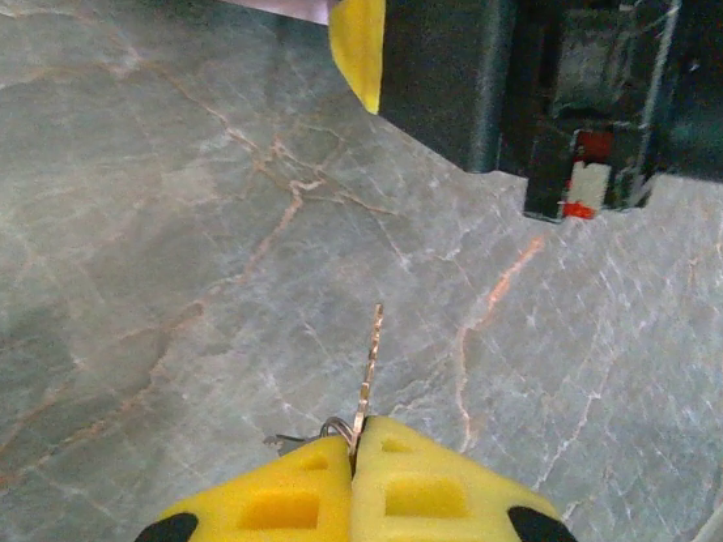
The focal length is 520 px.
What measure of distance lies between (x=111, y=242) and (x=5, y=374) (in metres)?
0.043

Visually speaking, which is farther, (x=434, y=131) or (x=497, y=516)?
(x=434, y=131)

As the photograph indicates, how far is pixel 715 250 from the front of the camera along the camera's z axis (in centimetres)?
36.8

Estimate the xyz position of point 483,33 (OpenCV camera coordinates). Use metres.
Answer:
(0.028, -0.055, 0.117)

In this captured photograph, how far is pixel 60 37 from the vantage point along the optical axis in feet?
0.478

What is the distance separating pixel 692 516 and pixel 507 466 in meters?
0.161

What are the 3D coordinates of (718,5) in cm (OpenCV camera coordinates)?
(6.7, -5.0, 9.7)

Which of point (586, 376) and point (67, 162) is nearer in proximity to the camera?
point (67, 162)

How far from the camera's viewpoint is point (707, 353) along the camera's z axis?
0.340m

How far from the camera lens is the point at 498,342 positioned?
23.2cm

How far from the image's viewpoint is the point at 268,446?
16.6 centimetres

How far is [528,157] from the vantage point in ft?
0.398

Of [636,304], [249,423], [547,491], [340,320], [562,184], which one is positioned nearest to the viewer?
[562,184]

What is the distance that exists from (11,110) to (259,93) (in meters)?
0.077

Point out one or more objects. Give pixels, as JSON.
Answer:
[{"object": "key", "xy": [371, 363]}, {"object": "small wire ring", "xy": [334, 431]}]

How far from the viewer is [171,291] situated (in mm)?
155

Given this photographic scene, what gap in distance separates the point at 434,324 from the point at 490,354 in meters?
0.035

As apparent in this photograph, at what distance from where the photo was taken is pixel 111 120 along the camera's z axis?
0.495 ft
